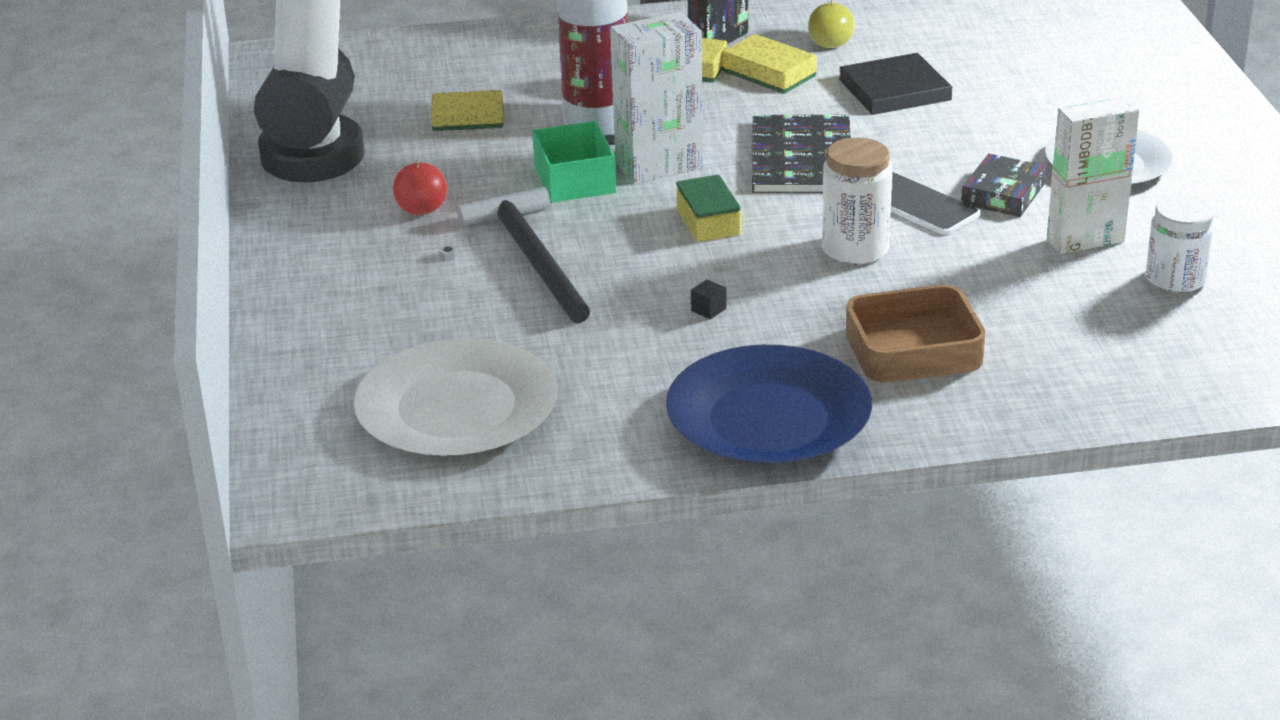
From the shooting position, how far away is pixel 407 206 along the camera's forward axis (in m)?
2.65

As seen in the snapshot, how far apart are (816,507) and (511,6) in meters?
1.92

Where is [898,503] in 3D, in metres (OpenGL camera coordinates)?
(0.396, -0.220, -3.356)

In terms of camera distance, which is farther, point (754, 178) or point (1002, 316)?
point (754, 178)

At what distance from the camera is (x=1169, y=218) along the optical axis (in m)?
2.43

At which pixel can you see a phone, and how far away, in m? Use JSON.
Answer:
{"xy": [929, 206], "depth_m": 2.640}

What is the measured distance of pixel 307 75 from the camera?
2.69 metres

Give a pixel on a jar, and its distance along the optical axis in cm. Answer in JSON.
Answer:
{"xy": [856, 200], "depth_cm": 249.4}

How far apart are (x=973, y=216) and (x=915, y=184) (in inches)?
3.91

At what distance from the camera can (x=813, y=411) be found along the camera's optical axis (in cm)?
230.0

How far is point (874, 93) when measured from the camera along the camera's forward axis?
112.60 inches

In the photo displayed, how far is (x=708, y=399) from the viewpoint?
2.32 meters

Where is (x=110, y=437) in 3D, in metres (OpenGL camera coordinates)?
(-0.860, -0.126, -3.557)

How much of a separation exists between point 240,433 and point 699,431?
48.3cm

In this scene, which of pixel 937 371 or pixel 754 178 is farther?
pixel 754 178

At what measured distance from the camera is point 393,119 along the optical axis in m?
2.88

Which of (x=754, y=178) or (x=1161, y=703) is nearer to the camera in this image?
(x=754, y=178)

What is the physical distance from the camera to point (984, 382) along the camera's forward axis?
2343 millimetres

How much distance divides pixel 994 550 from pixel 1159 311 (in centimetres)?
87.6
